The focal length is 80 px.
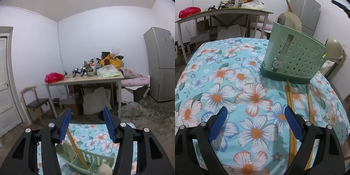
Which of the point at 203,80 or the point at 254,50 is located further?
the point at 254,50

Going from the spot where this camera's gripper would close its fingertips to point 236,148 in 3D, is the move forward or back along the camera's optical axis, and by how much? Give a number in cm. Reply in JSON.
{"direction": "back", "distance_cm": 3.4}

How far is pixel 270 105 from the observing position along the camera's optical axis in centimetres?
16.4

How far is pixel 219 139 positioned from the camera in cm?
9.7

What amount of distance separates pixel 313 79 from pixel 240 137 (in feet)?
1.02

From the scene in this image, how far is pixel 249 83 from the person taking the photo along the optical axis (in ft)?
0.59

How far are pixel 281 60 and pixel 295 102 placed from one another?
0.338ft

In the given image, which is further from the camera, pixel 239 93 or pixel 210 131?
pixel 239 93

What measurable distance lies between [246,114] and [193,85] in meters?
0.15

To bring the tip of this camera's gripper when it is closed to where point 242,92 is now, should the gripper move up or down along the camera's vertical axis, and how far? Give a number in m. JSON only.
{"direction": "up", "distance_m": 0.022}

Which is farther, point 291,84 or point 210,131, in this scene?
point 291,84

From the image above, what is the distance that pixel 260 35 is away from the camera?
1.52m

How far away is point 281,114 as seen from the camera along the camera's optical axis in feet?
0.51

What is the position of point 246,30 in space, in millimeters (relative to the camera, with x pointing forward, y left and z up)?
(1256, 285, 1053)

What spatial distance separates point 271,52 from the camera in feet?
0.57

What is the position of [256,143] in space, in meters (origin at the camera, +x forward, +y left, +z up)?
(0.110, 0.008, -0.090)

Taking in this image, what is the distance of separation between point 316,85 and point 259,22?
1.94 meters

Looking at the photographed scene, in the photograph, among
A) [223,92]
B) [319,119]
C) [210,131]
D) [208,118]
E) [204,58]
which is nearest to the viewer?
[210,131]

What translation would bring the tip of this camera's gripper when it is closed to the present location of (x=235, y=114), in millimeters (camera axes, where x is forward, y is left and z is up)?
(2, 37, -16)

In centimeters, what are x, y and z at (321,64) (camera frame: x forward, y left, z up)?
(19.4, -17.8, 6.8)

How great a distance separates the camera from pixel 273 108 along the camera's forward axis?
0.16 m

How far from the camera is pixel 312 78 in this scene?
28.7 cm

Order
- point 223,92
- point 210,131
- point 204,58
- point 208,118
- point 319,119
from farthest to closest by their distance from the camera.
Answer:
point 204,58, point 319,119, point 223,92, point 208,118, point 210,131

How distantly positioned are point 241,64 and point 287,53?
0.412 feet

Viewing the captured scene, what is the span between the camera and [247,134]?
4.60 inches

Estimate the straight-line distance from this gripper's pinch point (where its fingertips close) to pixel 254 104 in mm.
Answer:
25

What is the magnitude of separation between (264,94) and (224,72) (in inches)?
4.32
